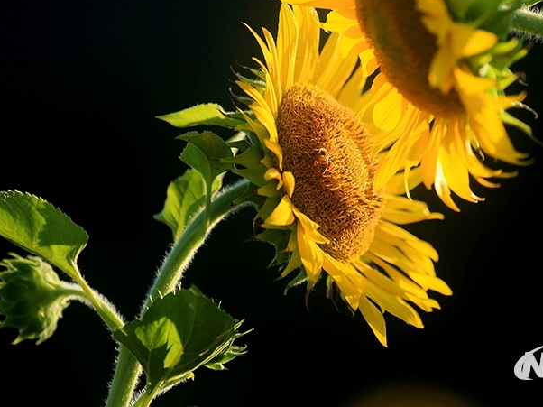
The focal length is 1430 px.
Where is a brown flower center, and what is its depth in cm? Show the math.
Pixel: (330, 168)
Edges: (301, 87), (359, 254)
Apparent size = sqrt((359 - 301)^2 + (254 - 87)^2) = 177 px
Physical size ≈ 9.8 cm
Depth = focal length * physical size / apparent size = 1430 * 9.8 / 177 = 79.2 cm
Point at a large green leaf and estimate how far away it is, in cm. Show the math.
Pixel: (179, 337)
Edges: (129, 349), (238, 322)
Apparent size = sqrt((238 - 129)^2 + (349 - 322)^2) = 112 px
Physical size ≈ 5.5 cm
Depth = focal length * physical size / apparent size = 1430 * 5.5 / 112 = 70.2 cm
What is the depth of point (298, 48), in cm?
82.5
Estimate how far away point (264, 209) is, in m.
0.747
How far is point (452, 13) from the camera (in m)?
0.640
